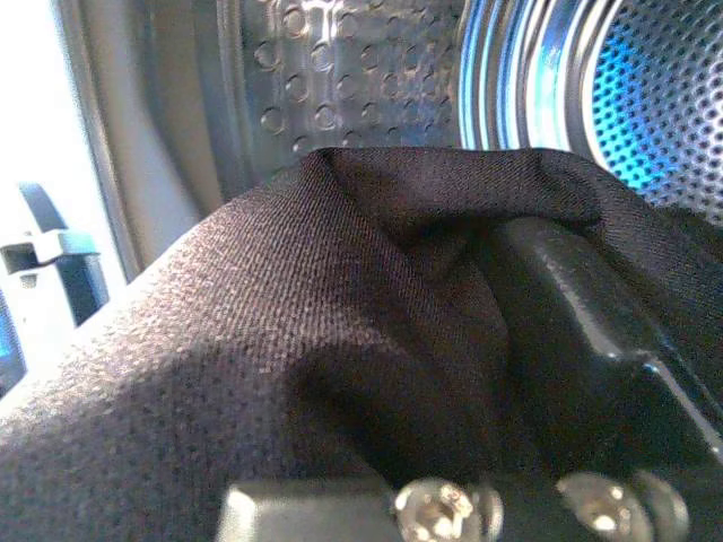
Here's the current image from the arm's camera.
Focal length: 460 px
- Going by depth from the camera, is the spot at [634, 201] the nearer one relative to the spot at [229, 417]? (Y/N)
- N
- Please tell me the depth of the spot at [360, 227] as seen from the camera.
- 73 millimeters from the camera.
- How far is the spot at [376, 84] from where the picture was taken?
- 435 millimeters or so.
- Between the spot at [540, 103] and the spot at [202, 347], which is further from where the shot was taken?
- The spot at [540, 103] is farther.
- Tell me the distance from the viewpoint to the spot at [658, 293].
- Looks like 69 millimeters.
